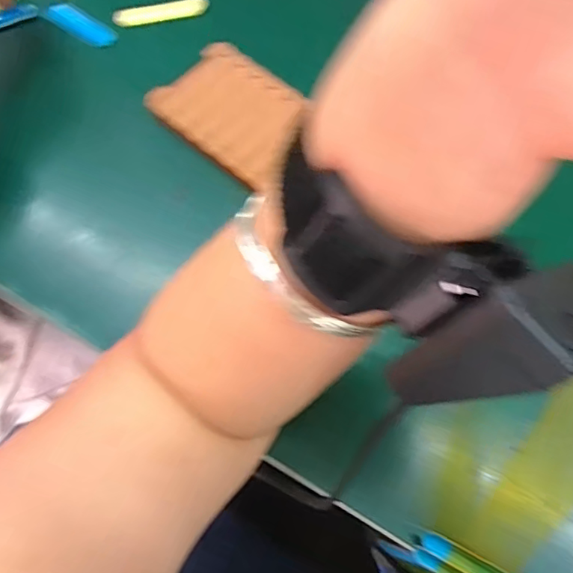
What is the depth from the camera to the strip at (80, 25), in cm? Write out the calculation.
Edge pixels: (48, 6), (112, 44)
Real size across the line of sight ≈ 5.9 cm
Apparent size = √((112 - 48)² + (44 - 6)²) = 74 px
Focal length ≈ 520 px
Depth = focal length × real size / apparent size = 520 × 5.9 / 74 = 41.5 cm
